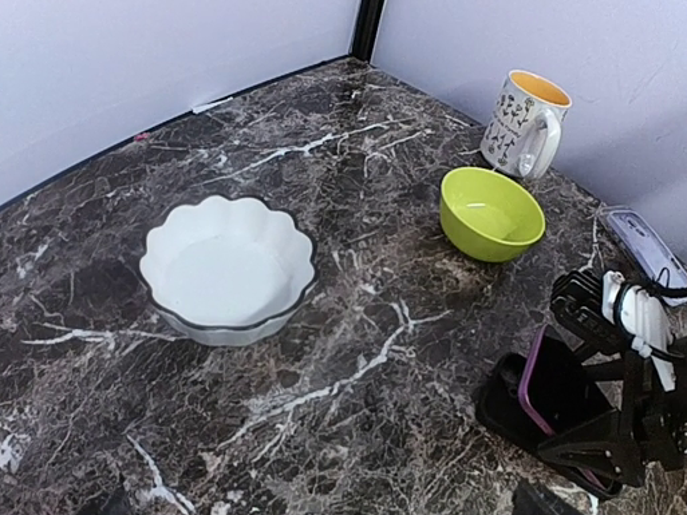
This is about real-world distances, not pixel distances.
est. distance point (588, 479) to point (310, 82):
610 mm
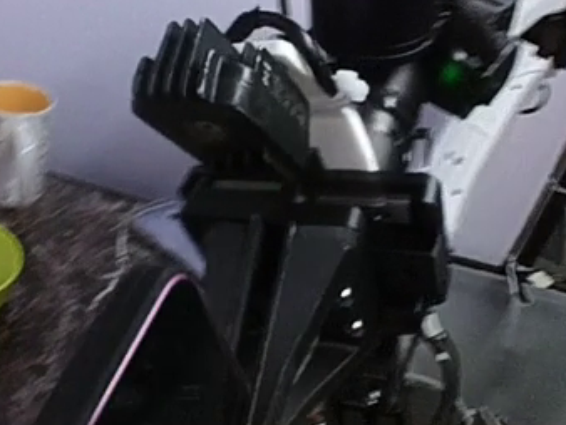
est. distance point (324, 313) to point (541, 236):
665 mm
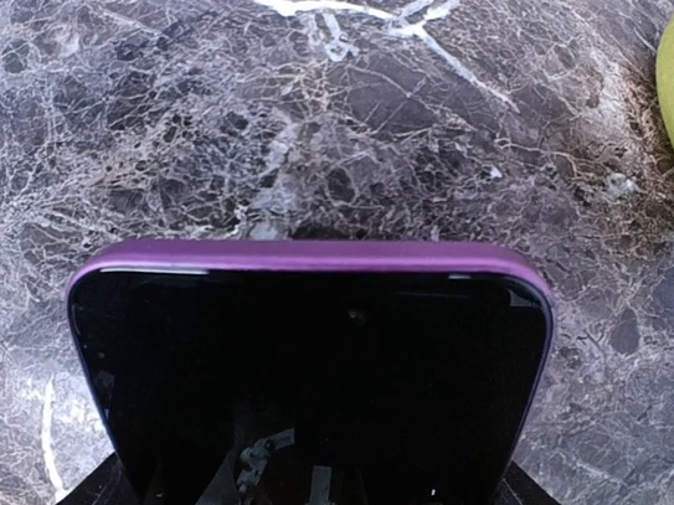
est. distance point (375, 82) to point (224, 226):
68 mm
